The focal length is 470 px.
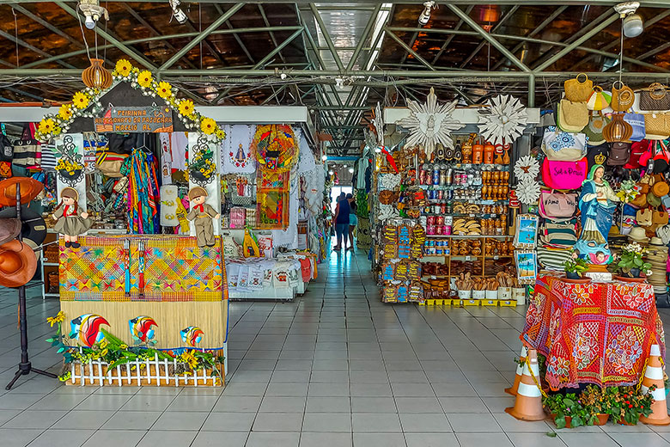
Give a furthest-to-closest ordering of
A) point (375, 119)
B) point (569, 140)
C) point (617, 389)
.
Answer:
point (375, 119) > point (569, 140) > point (617, 389)

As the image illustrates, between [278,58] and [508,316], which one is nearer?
[508,316]

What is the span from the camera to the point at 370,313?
24.0 ft

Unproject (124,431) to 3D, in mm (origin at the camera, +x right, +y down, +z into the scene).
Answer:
(-1565, 1540, 3512)

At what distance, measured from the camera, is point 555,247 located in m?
7.62

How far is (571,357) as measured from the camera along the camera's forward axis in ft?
11.6

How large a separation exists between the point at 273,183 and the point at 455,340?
4.03 m

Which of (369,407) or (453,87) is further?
(453,87)

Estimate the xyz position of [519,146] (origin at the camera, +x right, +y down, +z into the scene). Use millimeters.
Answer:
(3103, -1295, 7969)

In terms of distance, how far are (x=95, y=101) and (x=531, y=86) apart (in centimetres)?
620

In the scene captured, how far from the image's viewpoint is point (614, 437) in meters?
3.43

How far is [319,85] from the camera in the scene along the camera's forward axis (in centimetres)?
1081

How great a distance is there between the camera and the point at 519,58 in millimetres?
8227

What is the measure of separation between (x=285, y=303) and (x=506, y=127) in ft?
14.8

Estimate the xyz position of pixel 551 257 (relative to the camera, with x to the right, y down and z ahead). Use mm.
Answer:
(3469, 545, 7598)

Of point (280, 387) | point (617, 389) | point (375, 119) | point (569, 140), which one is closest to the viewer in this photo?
point (617, 389)

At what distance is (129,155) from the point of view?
5859mm

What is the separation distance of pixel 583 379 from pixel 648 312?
0.70m

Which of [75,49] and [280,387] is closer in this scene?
[280,387]

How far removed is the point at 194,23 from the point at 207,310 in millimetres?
4647

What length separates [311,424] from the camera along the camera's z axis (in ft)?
11.9

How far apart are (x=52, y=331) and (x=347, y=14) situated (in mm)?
6040

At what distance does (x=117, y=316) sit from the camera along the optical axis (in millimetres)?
4430
